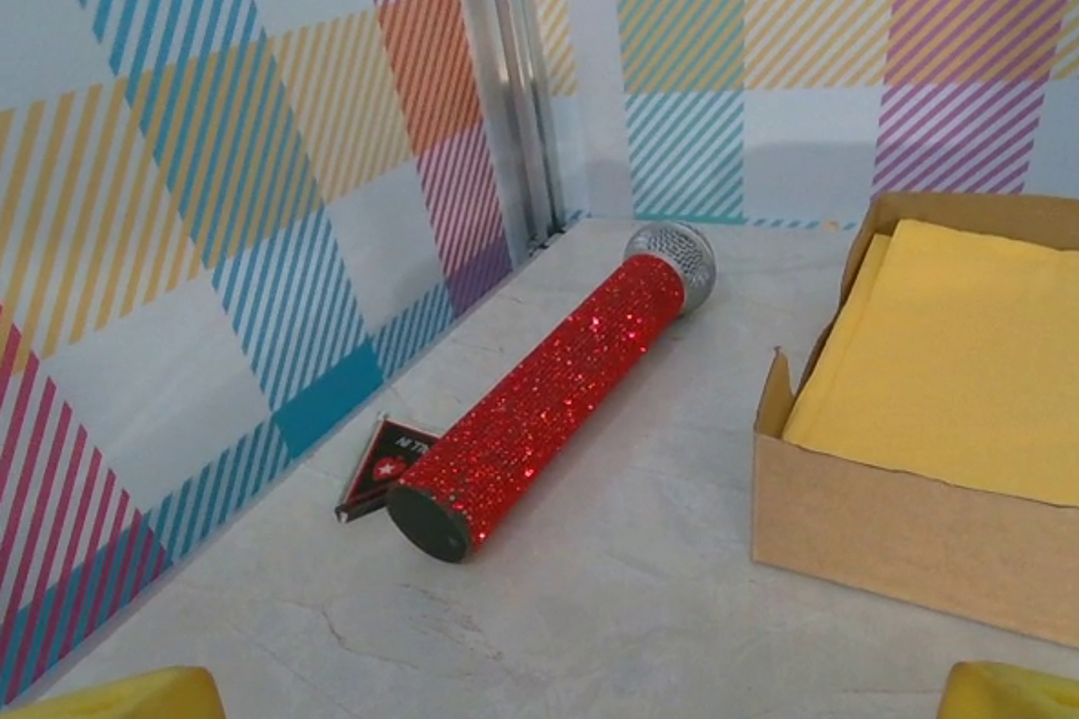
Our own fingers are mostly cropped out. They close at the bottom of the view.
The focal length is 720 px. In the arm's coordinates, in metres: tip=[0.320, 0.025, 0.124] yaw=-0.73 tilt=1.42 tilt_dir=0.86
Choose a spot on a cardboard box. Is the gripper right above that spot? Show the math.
Cardboard box: at (1074, 577)
Where the gripper would land: below the picture
Offset right in the picture ≈ 0.128 m
Offset up in the picture ≈ 0.078 m
Picture right, in the arm's axes = (cos(yaw), sin(yaw)) = (cos(-0.73), sin(-0.73)) = (0.745, -0.667)
Picture up, in the arm's axes = (-sin(yaw), cos(yaw)) = (0.667, 0.745)
Move = offset right * picture right + offset up * picture up = 0.128 * (0.745, -0.667) + 0.078 * (0.667, 0.745) = (0.147, -0.027) m
Target = tip + move = (0.320, 0.025) + (0.147, -0.027) = (0.467, -0.002) m
Distance to move = sqrt(0.147^2 + (-0.027)^2) = 0.149 m
Lined up (within 0.02 m)? 0.149 >= 0.02, so no
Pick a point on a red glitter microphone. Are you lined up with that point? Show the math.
Red glitter microphone: at (446, 505)
Where the gripper would land: below the picture
Offset right in the picture ≈ -0.052 m
Offset up in the picture ≈ 0.135 m
Picture right, in the arm's axes = (cos(yaw), sin(yaw)) = (cos(-0.73), sin(-0.73)) = (0.745, -0.667)
Picture up, in the arm's axes = (-sin(yaw), cos(yaw)) = (0.667, 0.745)
Move = offset right * picture right + offset up * picture up = -0.052 * (0.745, -0.667) + 0.135 * (0.667, 0.745) = (0.051, 0.135) m
Target = tip + move = (0.320, 0.025) + (0.051, 0.135) = (0.371, 0.160) m
Distance to move = sqrt(0.051^2 + 0.135^2) = 0.144 m
Lined up (within 0.02 m)? 0.144 >= 0.02, so no
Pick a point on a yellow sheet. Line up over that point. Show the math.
Yellow sheet: at (988, 361)
Where the gripper would land: below the picture
Offset right in the picture ≈ 0.155 m
Offset up in the picture ≈ 0.185 m
Picture right, in the arm's axes = (cos(yaw), sin(yaw)) = (cos(-0.73), sin(-0.73)) = (0.745, -0.667)
Picture up, in the arm's axes = (-sin(yaw), cos(yaw)) = (0.667, 0.745)
Move = offset right * picture right + offset up * picture up = 0.155 * (0.745, -0.667) + 0.185 * (0.667, 0.745) = (0.239, 0.034) m
Target = tip + move = (0.320, 0.025) + (0.239, 0.034) = (0.559, 0.059) m
Distance to move = sqrt(0.239^2 + 0.034^2) = 0.241 m
Lined up already (within 0.02 m)? 0.241 >= 0.02, so no
